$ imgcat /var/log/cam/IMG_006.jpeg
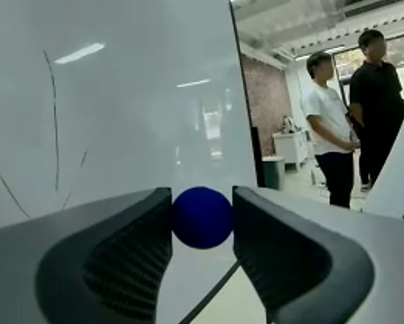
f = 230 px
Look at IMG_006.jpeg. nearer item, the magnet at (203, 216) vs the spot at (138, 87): the magnet at (203, 216)
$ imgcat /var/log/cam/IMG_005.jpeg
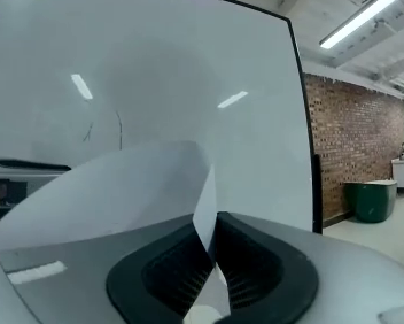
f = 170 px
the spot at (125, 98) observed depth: 0.365 metres
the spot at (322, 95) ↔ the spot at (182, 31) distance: 2.842 metres
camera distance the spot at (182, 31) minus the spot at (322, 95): -1.884 metres
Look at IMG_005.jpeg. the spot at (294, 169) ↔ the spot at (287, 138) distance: 0.098 metres
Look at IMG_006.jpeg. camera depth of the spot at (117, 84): 0.279 metres
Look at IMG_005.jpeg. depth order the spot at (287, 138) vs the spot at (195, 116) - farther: the spot at (287, 138)
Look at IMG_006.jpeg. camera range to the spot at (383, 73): 1.611 metres
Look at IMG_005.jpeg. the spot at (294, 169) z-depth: 0.489 metres
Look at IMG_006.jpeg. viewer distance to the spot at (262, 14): 3.152 metres
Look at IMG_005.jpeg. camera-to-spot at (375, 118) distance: 2.599 metres
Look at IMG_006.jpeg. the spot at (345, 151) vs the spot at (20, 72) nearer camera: the spot at (20, 72)
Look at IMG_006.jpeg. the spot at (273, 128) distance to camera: 4.963 metres
